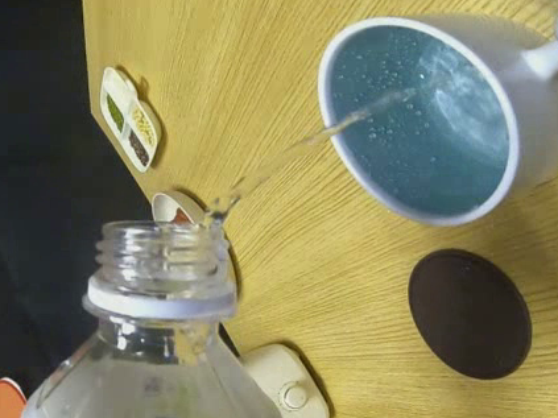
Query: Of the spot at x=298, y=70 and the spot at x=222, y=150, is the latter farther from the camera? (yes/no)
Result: Yes
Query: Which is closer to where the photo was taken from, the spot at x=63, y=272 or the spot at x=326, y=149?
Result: The spot at x=326, y=149, it seems.
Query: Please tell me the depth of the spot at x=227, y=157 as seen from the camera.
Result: It's 486mm away.
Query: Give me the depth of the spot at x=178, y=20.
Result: 418mm, roughly.
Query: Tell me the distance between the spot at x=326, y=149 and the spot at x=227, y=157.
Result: That's roughly 163mm.
